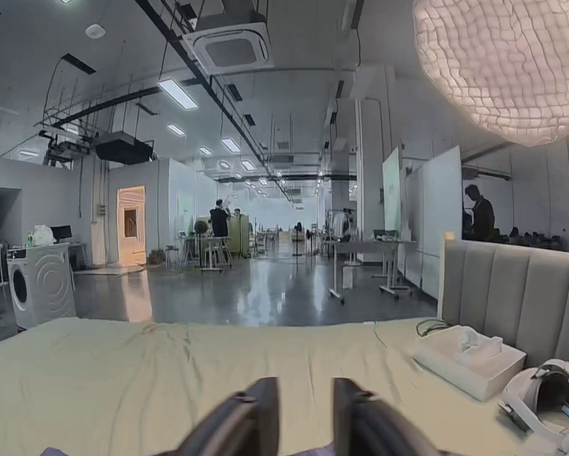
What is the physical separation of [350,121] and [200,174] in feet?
15.074

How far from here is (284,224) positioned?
725.2 centimetres

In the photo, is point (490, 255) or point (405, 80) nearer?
point (490, 255)

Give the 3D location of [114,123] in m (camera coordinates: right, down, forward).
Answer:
(-4.742, -3.093, 6.272)

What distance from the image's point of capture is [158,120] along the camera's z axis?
22.676 ft

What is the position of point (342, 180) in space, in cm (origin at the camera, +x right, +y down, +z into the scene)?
(159.5, -134.2, 723.7)

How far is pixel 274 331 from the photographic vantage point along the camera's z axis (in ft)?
3.203

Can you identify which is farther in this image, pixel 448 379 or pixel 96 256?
pixel 96 256

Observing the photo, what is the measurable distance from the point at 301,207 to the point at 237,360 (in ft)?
21.727

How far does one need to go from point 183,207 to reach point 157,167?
137.7 cm

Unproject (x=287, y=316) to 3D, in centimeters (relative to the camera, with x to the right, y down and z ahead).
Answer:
(2.4, 92.1, 268.8)

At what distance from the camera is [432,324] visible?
949 millimetres

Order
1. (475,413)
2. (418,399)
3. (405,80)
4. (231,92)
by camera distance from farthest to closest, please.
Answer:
(231,92) > (405,80) > (418,399) > (475,413)

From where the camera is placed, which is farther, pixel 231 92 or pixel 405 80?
pixel 231 92

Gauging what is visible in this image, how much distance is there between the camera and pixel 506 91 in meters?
0.729

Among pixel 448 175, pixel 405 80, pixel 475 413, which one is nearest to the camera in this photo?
pixel 475 413

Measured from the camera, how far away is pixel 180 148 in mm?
7627

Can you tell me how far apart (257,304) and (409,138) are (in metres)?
5.700

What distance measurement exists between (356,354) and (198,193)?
768.9 cm

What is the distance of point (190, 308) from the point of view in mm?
3040

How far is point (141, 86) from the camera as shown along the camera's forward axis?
5.052 meters

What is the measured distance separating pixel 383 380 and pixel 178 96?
5332 mm

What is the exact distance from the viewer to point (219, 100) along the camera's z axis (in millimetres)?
5317
